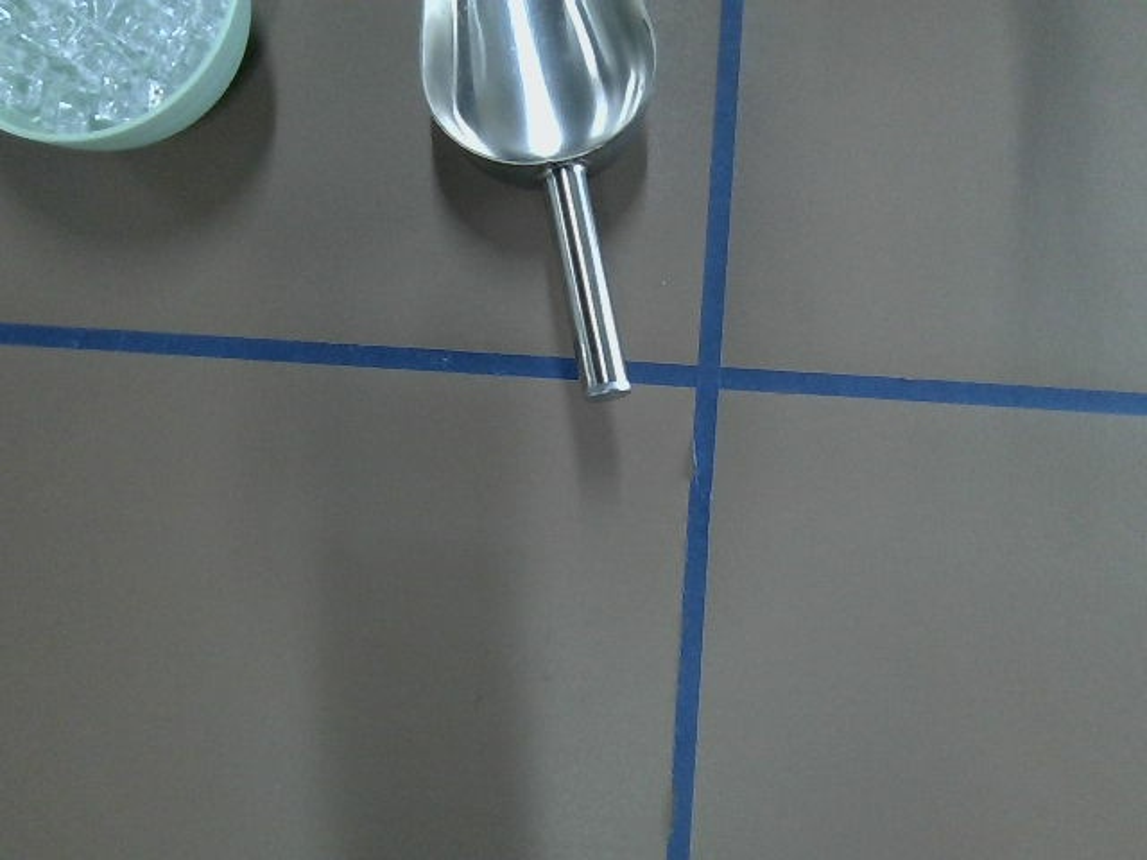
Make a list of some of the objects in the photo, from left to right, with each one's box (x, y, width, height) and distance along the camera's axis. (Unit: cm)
- light green bowl: [0, 0, 251, 150], 33.4 cm
- clear plastic piece: [0, 0, 231, 134], 34.2 cm
- metal scoop: [421, 0, 235, 400], 35.4 cm

